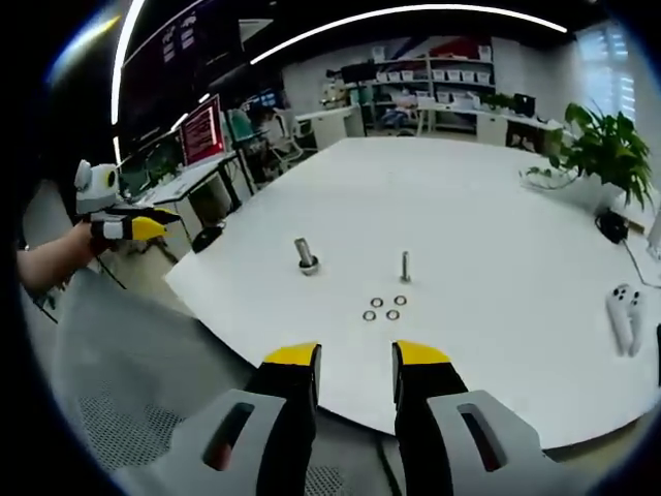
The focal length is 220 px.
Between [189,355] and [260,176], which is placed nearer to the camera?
[189,355]

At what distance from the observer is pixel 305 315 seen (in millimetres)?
316

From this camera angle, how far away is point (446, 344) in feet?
0.786

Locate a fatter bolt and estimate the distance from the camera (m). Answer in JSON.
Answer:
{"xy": [305, 255], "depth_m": 0.367}

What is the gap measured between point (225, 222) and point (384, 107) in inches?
214.06

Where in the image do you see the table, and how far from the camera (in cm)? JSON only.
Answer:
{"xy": [486, 207], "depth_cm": 44.8}

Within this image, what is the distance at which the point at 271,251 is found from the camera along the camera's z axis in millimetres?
459

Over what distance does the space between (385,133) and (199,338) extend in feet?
15.913

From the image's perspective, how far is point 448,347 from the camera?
9.28 inches

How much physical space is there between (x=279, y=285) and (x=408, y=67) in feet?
19.862

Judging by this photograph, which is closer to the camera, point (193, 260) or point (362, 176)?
point (193, 260)

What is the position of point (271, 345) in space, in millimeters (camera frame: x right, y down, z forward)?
(-112, 143, 283)

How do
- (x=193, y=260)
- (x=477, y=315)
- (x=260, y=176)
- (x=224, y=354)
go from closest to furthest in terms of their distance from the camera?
(x=477, y=315) → (x=224, y=354) → (x=193, y=260) → (x=260, y=176)

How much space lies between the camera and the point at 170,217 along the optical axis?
0.243 metres

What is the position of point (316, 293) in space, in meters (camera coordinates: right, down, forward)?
(-0.050, 0.075, 0.347)

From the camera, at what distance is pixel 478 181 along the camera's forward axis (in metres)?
0.556

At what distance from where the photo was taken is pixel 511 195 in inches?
18.59

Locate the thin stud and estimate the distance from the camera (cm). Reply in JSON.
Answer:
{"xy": [406, 267], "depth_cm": 31.1}

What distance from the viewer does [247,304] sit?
35.2 centimetres

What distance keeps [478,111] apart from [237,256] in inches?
130.53
